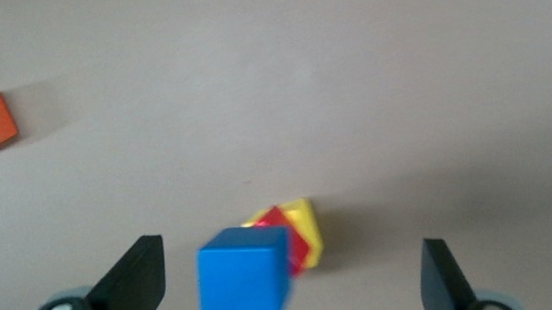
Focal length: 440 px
Question for the scene: gripper goes 20 cm ahead in its facing direction — is the blue block at (244, 278) still beyond it? Write 1 for yes and 0 for no.
0
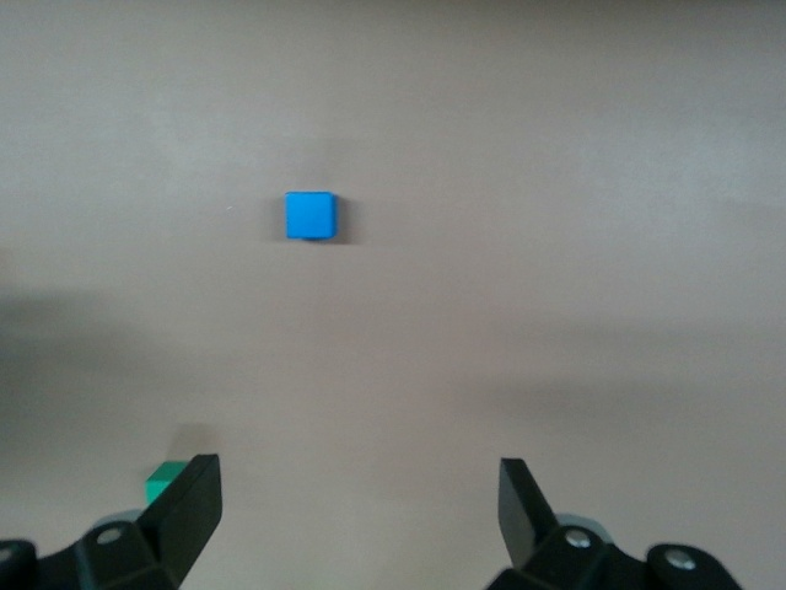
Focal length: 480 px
Question for the scene: gripper goes 30 cm ahead in its facing direction — is the blue block at (312, 212) still beyond it? Write 1 for yes and 0 for no.
1
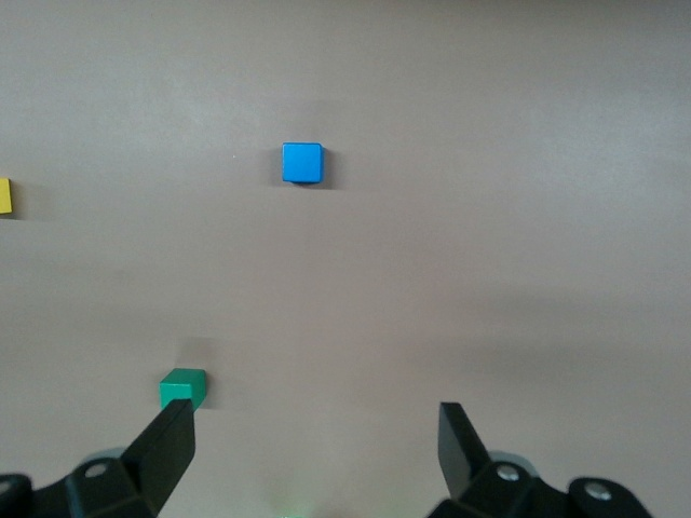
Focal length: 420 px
Question for the scene: gripper goes 17 cm ahead in its facing direction — is the blue block at (303, 157) still beyond it? Write 1 for yes and 0 for no.
1
